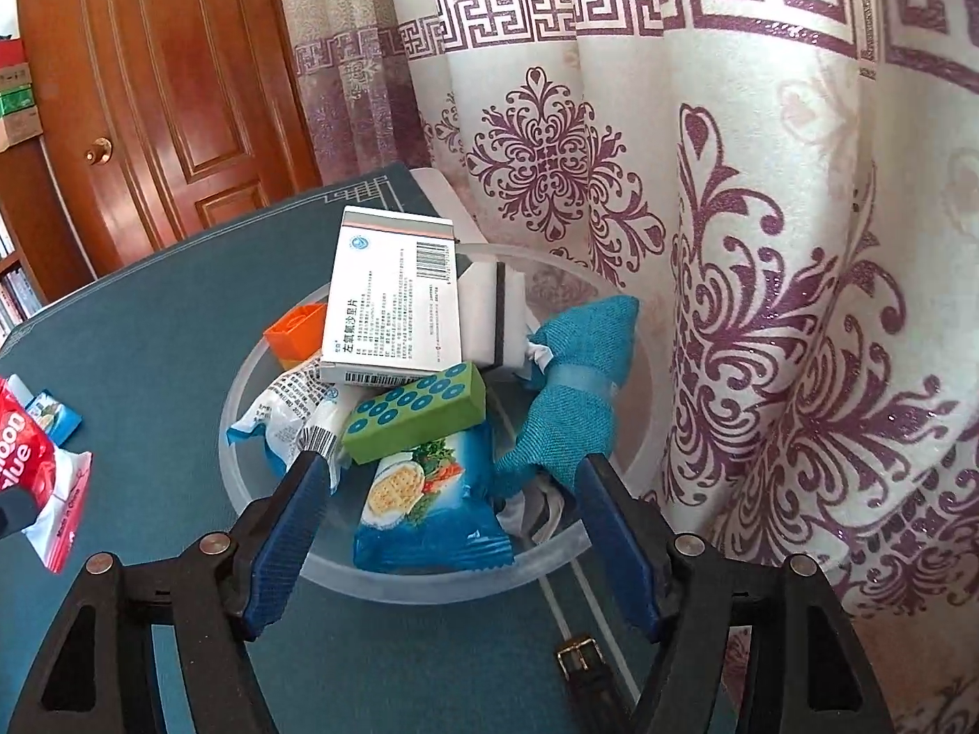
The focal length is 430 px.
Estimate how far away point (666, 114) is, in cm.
14.2
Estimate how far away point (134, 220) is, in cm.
88.1
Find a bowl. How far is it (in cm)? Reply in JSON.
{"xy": [559, 285], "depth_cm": 25.8}
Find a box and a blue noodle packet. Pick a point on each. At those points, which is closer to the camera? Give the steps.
Box: at (392, 319), depth: about 19.6 cm
Blue noodle packet: at (427, 511), depth: about 13.2 cm
Compare the depths: 13.2 < 19.6
Closer: blue noodle packet
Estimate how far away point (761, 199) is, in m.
0.074
